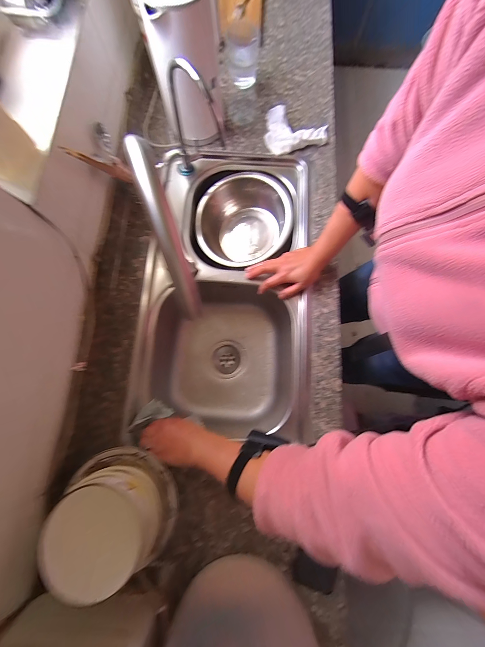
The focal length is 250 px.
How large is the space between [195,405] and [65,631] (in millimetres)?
423

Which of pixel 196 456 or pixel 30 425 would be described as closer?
pixel 196 456

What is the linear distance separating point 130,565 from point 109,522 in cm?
6.5

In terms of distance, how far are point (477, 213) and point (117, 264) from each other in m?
0.64

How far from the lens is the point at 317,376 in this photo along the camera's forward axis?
1.823ft

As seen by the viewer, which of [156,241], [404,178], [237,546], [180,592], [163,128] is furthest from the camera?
[163,128]

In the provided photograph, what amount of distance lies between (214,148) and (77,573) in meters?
0.92

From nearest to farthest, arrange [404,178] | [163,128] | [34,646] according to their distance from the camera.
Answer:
[404,178]
[34,646]
[163,128]

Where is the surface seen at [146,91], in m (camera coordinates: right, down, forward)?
(-0.281, -0.677, 0.721)

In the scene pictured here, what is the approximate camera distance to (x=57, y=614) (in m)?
0.39

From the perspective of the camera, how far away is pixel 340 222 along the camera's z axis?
48.2 centimetres

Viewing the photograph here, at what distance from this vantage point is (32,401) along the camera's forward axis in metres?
0.50

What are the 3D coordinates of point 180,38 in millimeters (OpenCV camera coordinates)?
(-121, -559, 484)

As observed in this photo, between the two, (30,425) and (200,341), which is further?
(200,341)

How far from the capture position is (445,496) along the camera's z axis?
0.17m

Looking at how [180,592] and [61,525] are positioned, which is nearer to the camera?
[61,525]

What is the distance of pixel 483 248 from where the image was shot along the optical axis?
0.18 m

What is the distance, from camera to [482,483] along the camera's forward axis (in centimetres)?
15.5

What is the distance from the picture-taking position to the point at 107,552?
1.162 ft

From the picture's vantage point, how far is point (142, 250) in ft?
2.01

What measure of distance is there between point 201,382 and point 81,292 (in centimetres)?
38.6

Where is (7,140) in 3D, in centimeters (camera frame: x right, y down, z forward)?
(-34.2, -26.7, 35.9)

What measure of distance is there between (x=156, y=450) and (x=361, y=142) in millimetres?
2521
